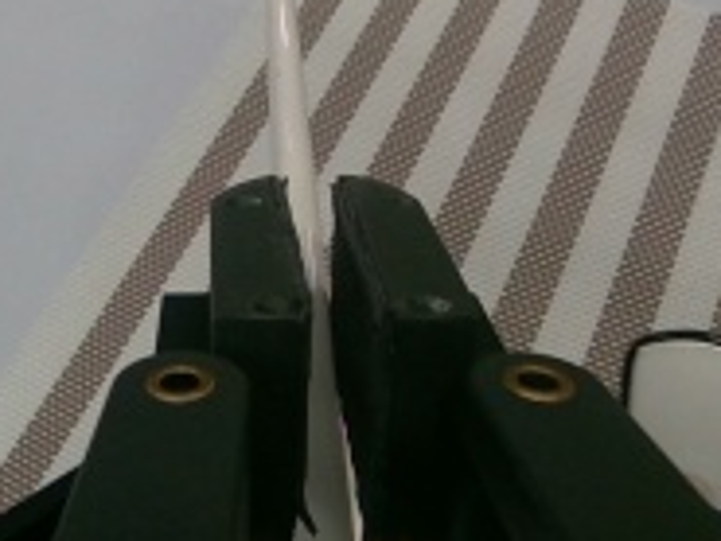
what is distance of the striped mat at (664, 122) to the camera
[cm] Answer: I'd say 23.5 centimetres.
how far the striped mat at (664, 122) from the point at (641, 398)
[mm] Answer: It comes to 139 millimetres.
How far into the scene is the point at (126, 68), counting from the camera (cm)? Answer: 25.7 centimetres from the camera.
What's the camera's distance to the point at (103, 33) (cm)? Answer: Its depth is about 26.4 centimetres.
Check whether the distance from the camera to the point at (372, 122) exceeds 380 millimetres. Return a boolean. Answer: False
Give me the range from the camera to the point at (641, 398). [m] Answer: 0.115 metres from the camera.
